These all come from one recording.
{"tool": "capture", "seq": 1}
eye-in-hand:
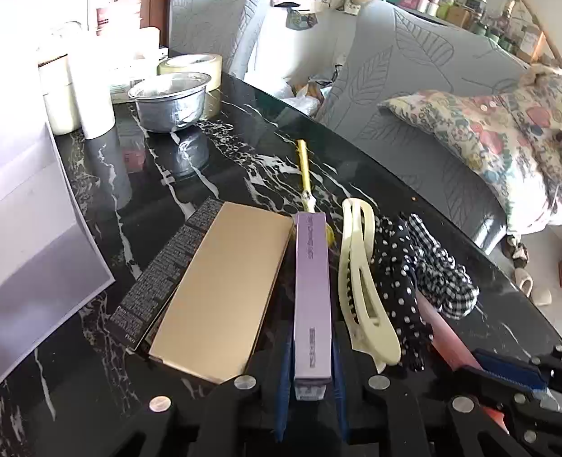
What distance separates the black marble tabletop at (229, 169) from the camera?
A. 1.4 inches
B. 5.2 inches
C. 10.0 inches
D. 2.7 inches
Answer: C.
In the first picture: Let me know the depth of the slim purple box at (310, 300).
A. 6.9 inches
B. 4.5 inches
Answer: B.
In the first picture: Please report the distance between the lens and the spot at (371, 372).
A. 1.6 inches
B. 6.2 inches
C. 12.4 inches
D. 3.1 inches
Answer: D.
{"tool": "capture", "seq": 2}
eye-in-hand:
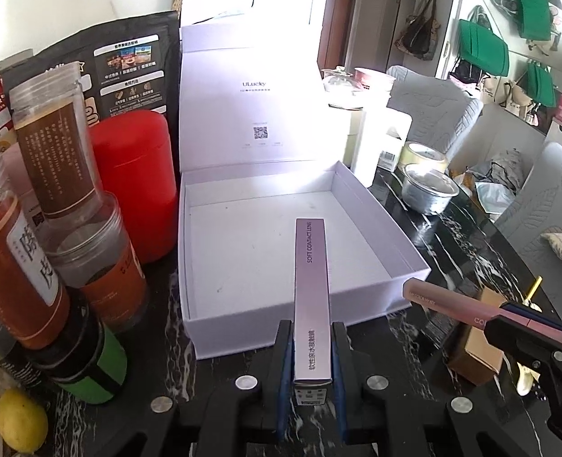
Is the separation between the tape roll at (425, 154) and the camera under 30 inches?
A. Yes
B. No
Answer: A.
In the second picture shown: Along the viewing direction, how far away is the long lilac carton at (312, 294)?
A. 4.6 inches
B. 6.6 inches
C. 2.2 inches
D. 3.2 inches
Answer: A.
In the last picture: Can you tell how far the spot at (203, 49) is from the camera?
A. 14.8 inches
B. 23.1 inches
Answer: A.
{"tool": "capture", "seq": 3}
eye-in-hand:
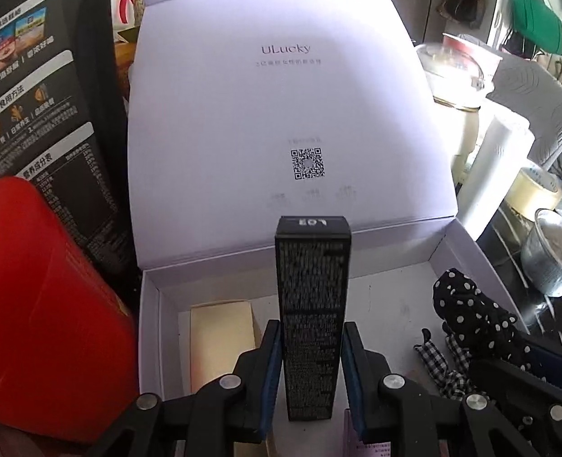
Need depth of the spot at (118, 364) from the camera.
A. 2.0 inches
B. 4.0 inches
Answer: B.
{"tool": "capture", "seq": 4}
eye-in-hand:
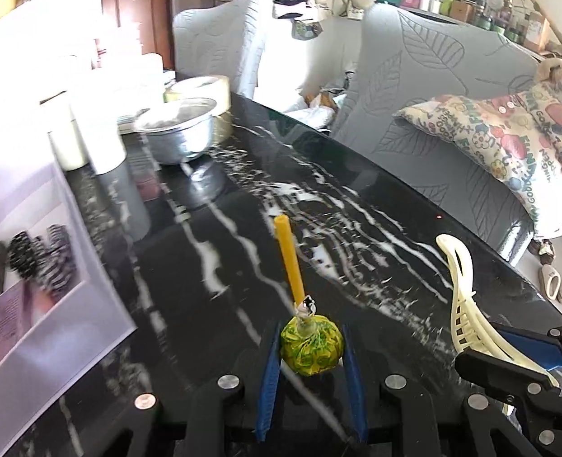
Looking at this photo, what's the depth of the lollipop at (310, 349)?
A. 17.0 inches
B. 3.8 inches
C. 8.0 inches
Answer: B.
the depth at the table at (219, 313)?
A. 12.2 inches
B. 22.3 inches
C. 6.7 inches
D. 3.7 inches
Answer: C.
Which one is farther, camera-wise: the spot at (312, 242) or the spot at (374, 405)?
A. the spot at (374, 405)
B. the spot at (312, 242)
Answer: B.
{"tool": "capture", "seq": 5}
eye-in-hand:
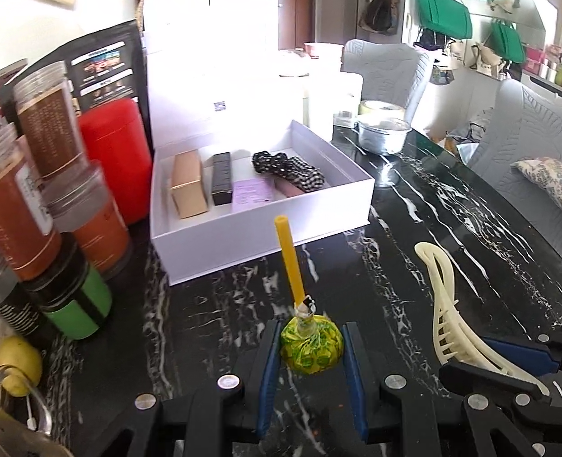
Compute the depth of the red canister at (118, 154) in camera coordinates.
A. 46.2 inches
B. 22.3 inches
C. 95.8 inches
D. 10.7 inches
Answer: D.
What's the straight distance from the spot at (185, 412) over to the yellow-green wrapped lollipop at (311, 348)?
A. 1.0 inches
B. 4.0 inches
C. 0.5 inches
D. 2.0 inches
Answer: D.
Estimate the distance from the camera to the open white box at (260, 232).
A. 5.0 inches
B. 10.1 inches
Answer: B.
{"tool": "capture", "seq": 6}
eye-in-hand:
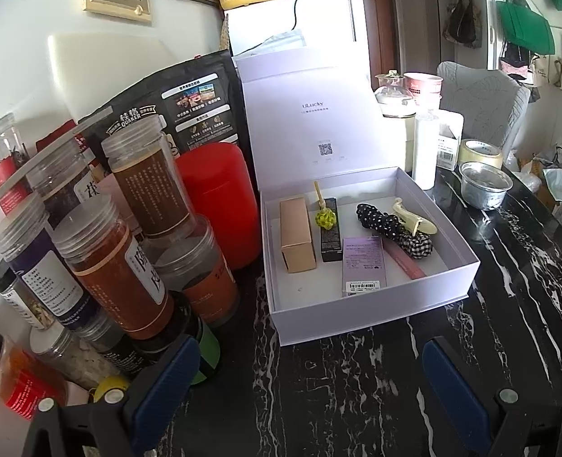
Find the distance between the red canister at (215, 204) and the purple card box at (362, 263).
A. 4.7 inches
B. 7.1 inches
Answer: B.
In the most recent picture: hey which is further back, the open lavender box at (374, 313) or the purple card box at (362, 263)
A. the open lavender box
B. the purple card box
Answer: B.
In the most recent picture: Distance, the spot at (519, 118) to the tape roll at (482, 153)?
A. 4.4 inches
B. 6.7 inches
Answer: B.
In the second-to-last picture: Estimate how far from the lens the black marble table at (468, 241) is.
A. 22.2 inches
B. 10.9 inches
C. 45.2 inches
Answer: B.
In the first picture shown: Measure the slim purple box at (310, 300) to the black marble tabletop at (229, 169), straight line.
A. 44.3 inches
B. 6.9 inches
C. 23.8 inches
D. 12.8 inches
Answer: B.
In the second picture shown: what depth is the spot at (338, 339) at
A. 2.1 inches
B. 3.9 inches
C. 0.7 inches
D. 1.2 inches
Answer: B.
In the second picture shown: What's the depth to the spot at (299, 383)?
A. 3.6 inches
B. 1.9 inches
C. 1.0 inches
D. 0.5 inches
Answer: A.
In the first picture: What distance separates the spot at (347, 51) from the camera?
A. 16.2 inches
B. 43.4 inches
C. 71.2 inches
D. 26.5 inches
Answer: C.
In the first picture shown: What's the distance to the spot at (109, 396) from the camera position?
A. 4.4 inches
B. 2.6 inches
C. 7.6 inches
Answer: A.
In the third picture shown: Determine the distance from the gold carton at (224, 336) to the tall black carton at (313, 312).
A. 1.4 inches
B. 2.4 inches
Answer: B.
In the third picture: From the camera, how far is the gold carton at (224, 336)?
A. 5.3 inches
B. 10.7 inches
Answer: A.
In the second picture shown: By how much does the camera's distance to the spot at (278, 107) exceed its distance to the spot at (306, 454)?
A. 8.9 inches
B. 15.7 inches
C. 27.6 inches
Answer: A.
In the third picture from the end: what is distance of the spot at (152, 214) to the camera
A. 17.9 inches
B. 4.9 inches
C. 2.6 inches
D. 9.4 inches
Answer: D.
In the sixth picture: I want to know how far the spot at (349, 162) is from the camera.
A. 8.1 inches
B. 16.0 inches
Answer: B.
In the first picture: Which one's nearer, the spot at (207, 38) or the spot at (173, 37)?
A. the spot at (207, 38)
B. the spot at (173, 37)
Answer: A.
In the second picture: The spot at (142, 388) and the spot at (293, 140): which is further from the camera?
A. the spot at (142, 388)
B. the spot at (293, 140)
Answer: B.
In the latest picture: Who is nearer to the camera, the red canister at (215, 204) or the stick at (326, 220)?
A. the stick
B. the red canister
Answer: B.
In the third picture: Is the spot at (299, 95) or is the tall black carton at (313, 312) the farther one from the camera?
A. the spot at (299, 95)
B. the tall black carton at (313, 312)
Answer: A.
